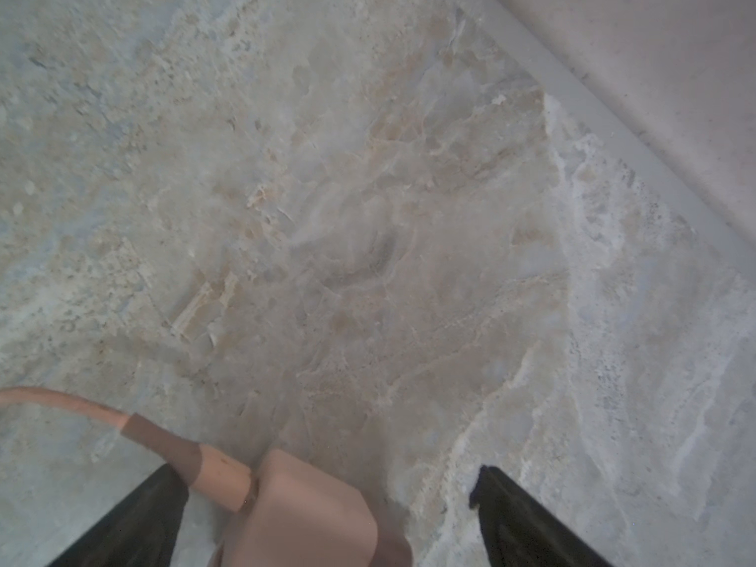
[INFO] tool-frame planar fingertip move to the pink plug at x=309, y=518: Left by 0.5 centimeters, down by 0.3 centimeters.
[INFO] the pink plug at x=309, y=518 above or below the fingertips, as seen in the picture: Below.
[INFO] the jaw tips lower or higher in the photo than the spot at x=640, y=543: Higher.
